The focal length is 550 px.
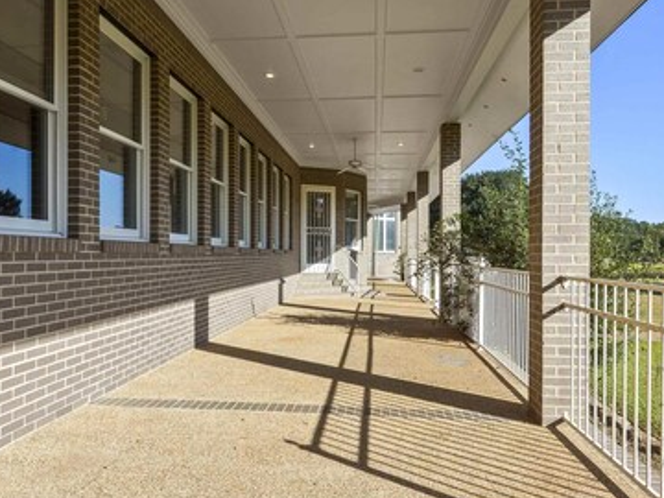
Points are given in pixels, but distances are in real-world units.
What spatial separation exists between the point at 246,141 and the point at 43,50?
17.9ft

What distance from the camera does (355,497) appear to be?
2.49 meters

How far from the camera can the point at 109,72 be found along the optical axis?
4771 millimetres

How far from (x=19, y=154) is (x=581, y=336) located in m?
3.83

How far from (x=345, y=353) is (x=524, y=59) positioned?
4002 mm

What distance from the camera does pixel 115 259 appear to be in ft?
14.4

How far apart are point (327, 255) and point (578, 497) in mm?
13634

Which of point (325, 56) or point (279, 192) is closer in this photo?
point (325, 56)

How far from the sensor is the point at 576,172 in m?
3.65

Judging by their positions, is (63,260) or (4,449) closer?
(4,449)

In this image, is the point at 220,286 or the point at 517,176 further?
the point at 220,286

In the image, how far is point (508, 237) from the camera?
604 cm

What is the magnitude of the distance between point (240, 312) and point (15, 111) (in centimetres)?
517

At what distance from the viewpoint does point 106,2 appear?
4215 millimetres

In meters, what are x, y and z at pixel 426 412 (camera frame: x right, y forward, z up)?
(0.66, 3.78, -1.14)

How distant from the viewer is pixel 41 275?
344cm

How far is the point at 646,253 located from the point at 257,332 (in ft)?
15.5

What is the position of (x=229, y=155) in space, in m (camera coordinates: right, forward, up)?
(-1.52, 8.16, 1.38)

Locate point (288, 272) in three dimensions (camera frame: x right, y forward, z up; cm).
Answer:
(-102, 1280, -55)

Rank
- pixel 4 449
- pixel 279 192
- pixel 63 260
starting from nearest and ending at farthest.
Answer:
pixel 4 449, pixel 63 260, pixel 279 192

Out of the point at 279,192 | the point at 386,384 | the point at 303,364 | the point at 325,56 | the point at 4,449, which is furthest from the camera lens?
the point at 279,192

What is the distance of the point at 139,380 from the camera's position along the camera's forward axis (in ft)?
15.2

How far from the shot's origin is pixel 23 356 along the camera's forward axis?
3.25 m
